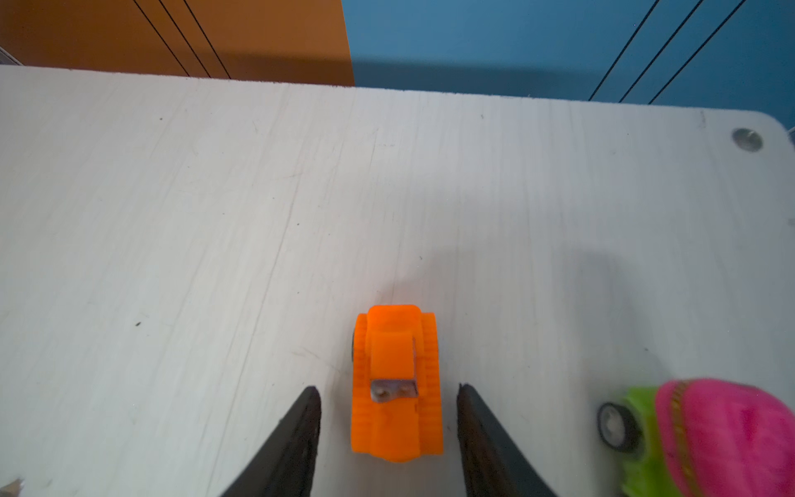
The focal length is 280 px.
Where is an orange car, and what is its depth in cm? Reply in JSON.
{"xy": [396, 416], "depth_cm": 8.1}
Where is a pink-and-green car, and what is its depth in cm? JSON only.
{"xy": [702, 435], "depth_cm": 6.8}
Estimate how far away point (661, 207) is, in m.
0.125
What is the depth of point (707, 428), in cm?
6.7
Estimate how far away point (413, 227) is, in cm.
12.9
